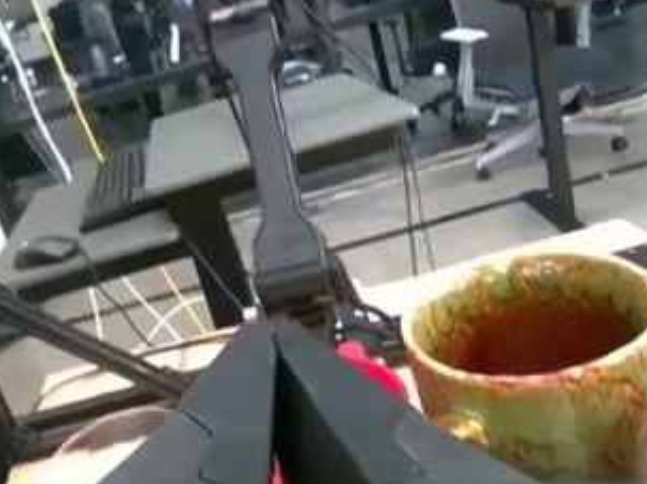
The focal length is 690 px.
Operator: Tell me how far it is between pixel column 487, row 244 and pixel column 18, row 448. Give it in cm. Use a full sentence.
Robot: Pixel column 487, row 244 and pixel column 18, row 448 sit about 239.7 cm from each other.
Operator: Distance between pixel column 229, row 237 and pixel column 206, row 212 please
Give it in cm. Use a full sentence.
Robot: From pixel column 229, row 237 to pixel column 206, row 212 it is 5.8 cm.
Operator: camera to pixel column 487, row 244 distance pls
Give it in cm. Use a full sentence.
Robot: The camera sees pixel column 487, row 244 at a depth of 289.9 cm.
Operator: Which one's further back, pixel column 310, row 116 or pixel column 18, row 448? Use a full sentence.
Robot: Of pixel column 310, row 116 and pixel column 18, row 448, the one farther from the camera is pixel column 310, row 116.
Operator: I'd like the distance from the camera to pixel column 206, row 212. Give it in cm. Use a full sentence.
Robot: Pixel column 206, row 212 has a depth from the camera of 114.1 cm.
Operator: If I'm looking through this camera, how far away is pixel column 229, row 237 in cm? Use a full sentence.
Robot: The camera is separated from pixel column 229, row 237 by 115.2 cm.
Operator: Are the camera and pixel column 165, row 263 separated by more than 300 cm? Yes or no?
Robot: No
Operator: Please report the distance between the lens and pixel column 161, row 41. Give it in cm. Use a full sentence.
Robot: Pixel column 161, row 41 appears at a camera distance of 357.7 cm.
